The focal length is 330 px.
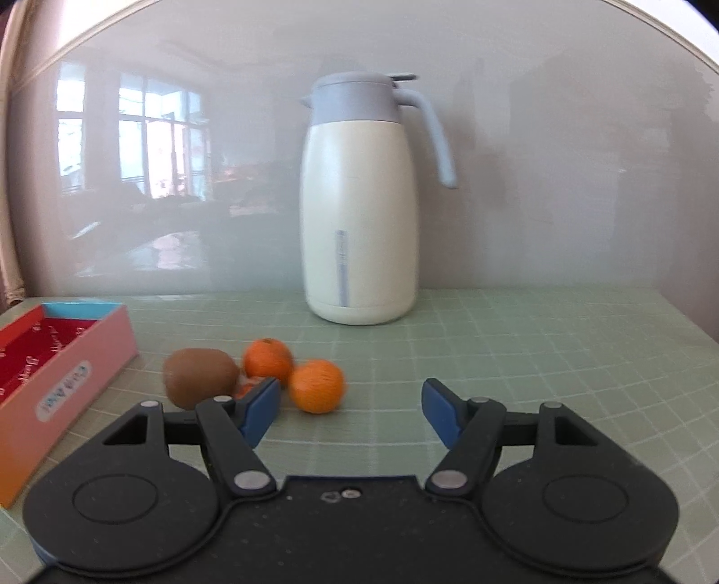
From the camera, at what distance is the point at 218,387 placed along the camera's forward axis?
8.87 inches

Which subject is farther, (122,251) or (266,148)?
(122,251)

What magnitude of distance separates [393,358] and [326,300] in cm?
10.2

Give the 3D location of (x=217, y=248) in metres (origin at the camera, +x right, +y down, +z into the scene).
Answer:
(-0.206, -0.089, 0.483)

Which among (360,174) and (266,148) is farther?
(266,148)

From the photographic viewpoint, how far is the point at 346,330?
0.352 metres

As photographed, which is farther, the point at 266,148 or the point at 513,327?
the point at 266,148

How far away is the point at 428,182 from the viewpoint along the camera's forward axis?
0.421 m

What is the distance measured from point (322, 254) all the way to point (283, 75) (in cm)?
27.9

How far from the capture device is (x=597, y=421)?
19.2 cm

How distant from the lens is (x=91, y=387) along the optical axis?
229mm

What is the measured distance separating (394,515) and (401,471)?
0.149 m

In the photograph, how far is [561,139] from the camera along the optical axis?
374 millimetres

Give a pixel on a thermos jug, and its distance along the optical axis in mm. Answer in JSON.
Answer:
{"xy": [359, 207], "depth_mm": 314}

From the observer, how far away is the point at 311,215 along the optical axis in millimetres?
339

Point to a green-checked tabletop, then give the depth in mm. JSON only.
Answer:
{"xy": [539, 341], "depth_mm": 308}

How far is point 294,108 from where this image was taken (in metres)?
0.399

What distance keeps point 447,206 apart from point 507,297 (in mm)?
147

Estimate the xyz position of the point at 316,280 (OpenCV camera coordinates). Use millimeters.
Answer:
(-37, -27, 359)
